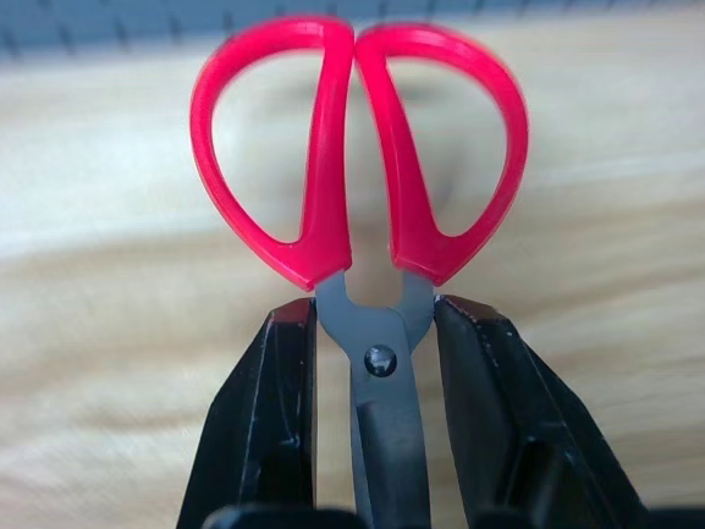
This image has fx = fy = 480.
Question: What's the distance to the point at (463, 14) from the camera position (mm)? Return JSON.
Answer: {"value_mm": 240}

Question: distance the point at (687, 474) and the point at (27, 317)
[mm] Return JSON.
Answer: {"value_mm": 230}

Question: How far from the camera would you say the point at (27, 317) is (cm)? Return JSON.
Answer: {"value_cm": 16.8}

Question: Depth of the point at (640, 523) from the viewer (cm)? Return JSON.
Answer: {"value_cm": 5.6}

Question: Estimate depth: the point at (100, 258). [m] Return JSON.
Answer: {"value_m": 0.180}

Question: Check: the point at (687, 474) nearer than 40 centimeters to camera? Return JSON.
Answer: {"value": true}

